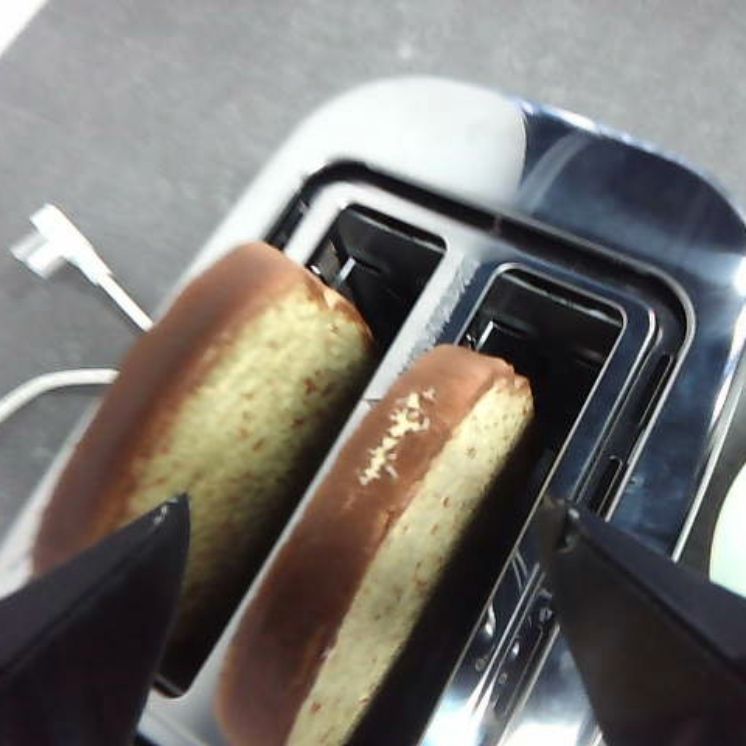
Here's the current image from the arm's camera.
Seen from the reverse side of a transparent slide of this photo, which side of the toaster at (488, 221) is the bread at (344, 591) on: left or right?
Right.
If the toaster at (488, 221) must leave the photo by the nearest side, which way does it travel, right or left?
Right.
After turning the picture upside down, would the toaster at (488, 221) end up nearer the top edge than the bread at (344, 591)?
No.
A gripper starting at the camera moves straight at a fixed speed. Which of the bread at (344, 591) or the toaster at (488, 221) takes less time to reach?
The bread.
